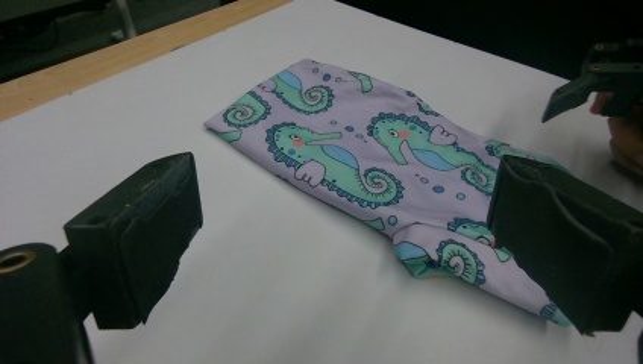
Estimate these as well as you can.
the point at (146, 279) depth from viewpoint:
2.7 in
viewer distance to the cloth at (357, 143):
11.0 in
camera proximity the point at (46, 172) vs the point at (213, 90):
the point at (46, 172)
the cloth at (357, 143)–the point at (146, 279) distance:
8.9 in
lens-to-point at (628, 156) distance:
11.0 in
camera depth of the point at (378, 73):
15.3 in
depth at the point at (540, 254):
2.9 in
camera-to-point at (311, 331) distance:
7.6 in
